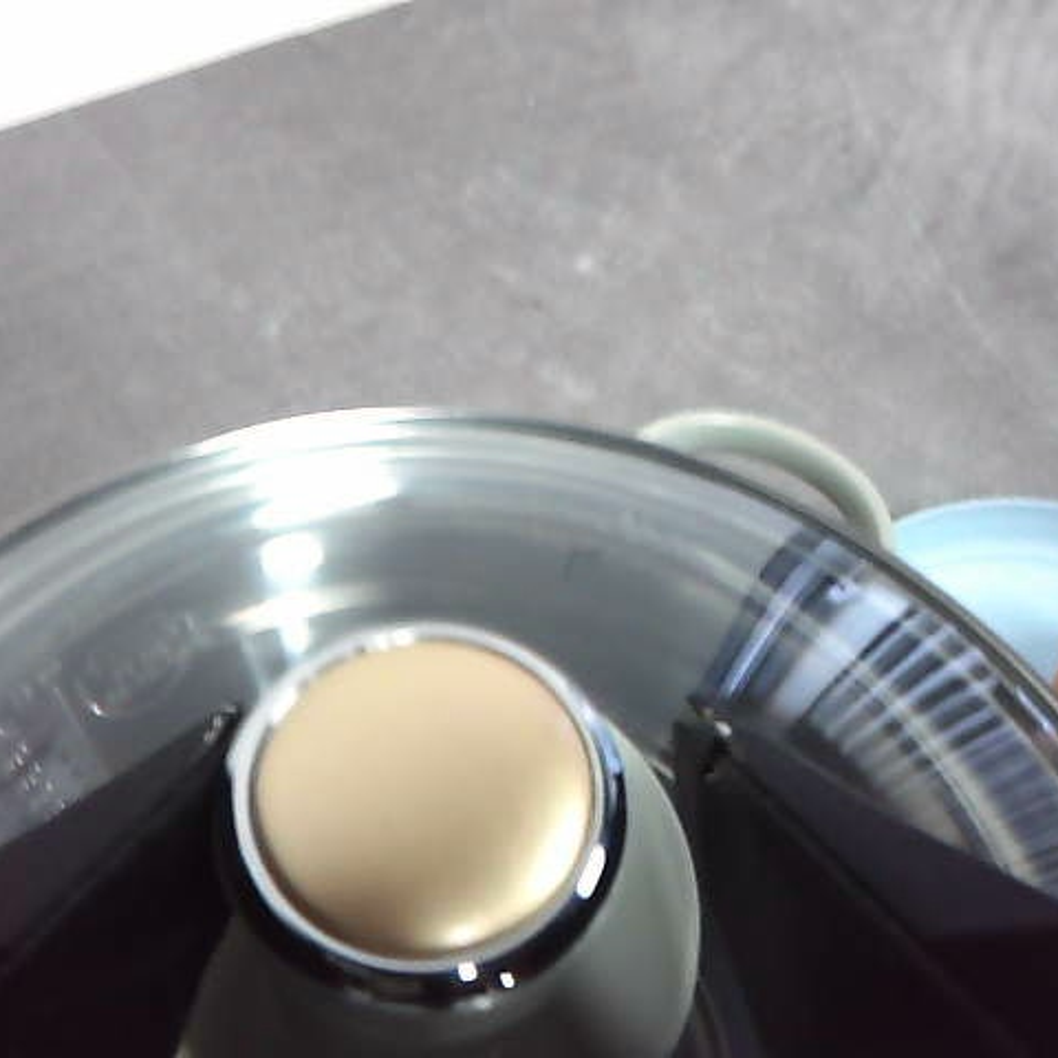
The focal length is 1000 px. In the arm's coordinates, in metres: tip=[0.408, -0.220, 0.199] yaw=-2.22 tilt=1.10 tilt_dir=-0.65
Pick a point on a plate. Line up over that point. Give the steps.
Plate: pixel (1050, 571)
Spot straight below the gripper: (465, 732)
Gap right in the picture ≈ 0.215 m
Gap up in the picture ≈ 0.168 m
Picture right, in the arm's axes = (cos(yaw), sin(yaw)) = (cos(-2.22), sin(-2.22)) = (-0.605, -0.797)
Picture up, in the arm's axes = (-sin(yaw), cos(yaw)) = (0.797, -0.605)
Move = gap right * picture right + gap up * picture up = 0.215 * (-0.605, -0.797) + 0.168 * (0.797, -0.605) = (0.004, -0.273) m
New position = tip + move = (0.408, -0.220) + (0.004, -0.273) = (0.412, -0.493) m
Distance to move = sqrt(0.004^2 + (-0.273)^2) = 0.273 m
Lined up to begin with (within 0.02 m)? 0.273 >= 0.02, so no
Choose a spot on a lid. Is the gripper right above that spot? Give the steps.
Lid: pixel (153, 605)
Spot straight below the gripper: (465, 732)
Gap right in the picture ≈ -0.067 m
Gap up in the picture ≈ 0.066 m
Picture right, in the arm's axes = (cos(yaw), sin(yaw)) = (cos(-2.22), sin(-2.22)) = (-0.605, -0.797)
Picture up, in the arm's axes = (-sin(yaw), cos(yaw)) = (0.797, -0.605)
Move = gap right * picture right + gap up * picture up = -0.067 * (-0.605, -0.797) + 0.066 * (0.797, -0.605) = (0.093, 0.013) m
New position = tip + move = (0.408, -0.220) + (0.093, 0.013) = (0.501, -0.207) m
Distance to move = sqrt(0.093^2 + 0.013^2) = 0.094 m
Lined up (within 0.02 m)? 0.094 >= 0.02, so no
